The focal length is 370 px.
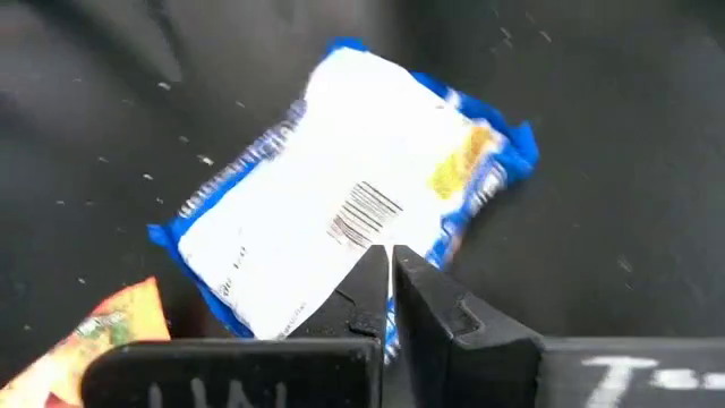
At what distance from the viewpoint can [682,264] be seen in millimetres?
127

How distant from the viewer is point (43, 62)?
287mm

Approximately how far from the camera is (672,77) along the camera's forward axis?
147 millimetres

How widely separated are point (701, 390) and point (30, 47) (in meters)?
0.43

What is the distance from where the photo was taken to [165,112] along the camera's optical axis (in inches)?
8.95

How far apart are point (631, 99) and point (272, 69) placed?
176 millimetres

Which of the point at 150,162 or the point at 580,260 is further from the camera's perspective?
the point at 150,162

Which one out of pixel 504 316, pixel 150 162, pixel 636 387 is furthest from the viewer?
pixel 150 162

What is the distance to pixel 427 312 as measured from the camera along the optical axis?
6.9 cm

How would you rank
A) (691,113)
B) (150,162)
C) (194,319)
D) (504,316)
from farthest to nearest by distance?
(150,162) → (194,319) → (691,113) → (504,316)

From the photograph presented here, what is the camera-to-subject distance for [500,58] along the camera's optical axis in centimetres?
17.1

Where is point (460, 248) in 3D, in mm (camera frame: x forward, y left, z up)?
(151, -41, -20)

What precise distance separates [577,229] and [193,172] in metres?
0.19

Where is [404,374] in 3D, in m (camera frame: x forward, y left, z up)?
(0.143, -0.018, -0.068)

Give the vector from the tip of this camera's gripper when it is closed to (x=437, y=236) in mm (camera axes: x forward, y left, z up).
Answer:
(25, -18, 6)

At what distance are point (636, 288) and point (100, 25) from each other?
0.37m

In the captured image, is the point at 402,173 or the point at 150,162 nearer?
the point at 402,173

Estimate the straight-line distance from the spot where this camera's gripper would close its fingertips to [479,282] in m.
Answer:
0.05

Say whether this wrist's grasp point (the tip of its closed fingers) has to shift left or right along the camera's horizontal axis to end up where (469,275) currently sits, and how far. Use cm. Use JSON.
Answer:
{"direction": "right", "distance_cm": 3.3}

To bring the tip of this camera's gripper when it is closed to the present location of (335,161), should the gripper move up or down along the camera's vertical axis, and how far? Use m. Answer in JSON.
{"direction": "up", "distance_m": 0.035}

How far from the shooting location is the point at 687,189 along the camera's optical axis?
133 millimetres

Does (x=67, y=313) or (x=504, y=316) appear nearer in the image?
(x=504, y=316)

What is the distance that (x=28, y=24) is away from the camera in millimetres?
312

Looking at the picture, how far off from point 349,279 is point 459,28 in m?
0.15

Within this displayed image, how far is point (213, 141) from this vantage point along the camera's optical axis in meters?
0.21

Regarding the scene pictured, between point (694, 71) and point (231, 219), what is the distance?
0.20 metres

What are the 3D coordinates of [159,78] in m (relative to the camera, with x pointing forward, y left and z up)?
(0.240, 0.131, 0.080)
